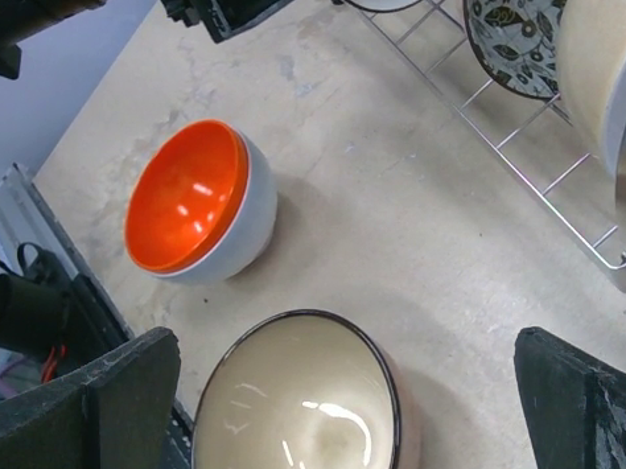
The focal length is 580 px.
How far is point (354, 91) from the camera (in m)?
0.436
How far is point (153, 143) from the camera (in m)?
0.563
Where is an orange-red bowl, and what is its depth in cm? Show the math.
Position in the image: (188, 193)
Opposite edges: (147, 270), (226, 124)
Apparent size = sqrt((226 - 147)**2 + (270 - 124)**2) = 166 px
True size ~ 11.3 cm
Depth = focal length * true size / apparent size = 580 * 11.3 / 166 = 39.5 cm
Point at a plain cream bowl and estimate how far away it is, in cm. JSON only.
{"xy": [305, 464], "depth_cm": 34.4}
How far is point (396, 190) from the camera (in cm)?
38.1
